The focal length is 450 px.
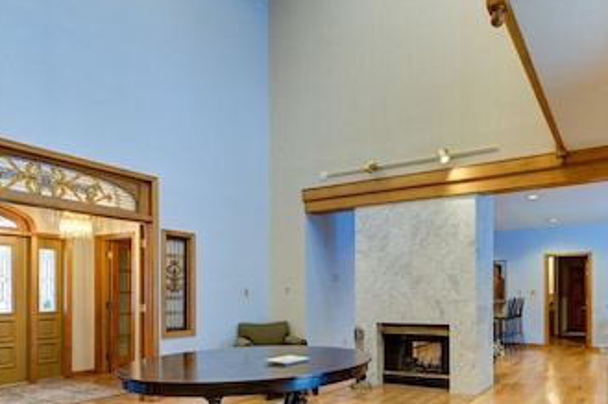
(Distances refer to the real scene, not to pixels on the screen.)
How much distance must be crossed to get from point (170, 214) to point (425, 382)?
375cm

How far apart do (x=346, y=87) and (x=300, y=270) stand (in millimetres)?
2653

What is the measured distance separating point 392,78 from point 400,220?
1895 mm

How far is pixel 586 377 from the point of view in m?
5.30

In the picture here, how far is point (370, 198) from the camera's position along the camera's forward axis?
6013 mm

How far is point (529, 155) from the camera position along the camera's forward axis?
15.5ft

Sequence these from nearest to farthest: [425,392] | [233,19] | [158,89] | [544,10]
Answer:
[544,10], [425,392], [158,89], [233,19]

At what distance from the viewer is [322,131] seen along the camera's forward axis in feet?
22.2

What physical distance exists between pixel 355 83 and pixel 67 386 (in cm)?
555

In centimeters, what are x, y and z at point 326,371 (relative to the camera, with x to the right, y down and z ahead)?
(14, 98, 252)

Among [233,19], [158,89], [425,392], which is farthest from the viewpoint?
[233,19]

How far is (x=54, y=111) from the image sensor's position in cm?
532

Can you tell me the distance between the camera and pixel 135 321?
5.69 m

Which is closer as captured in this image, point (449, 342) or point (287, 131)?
point (449, 342)

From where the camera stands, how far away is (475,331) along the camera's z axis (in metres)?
4.79

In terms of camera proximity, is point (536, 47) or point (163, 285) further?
point (163, 285)

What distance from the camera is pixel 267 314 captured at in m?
6.91

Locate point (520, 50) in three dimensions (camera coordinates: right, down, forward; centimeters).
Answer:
(124, -84, 250)

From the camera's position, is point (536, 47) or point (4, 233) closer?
point (536, 47)

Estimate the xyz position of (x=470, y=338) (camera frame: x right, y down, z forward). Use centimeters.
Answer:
(194, 158, 479)

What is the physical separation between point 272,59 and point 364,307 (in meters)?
4.15

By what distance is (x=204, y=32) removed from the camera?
22.4ft

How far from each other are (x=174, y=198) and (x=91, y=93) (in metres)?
1.35
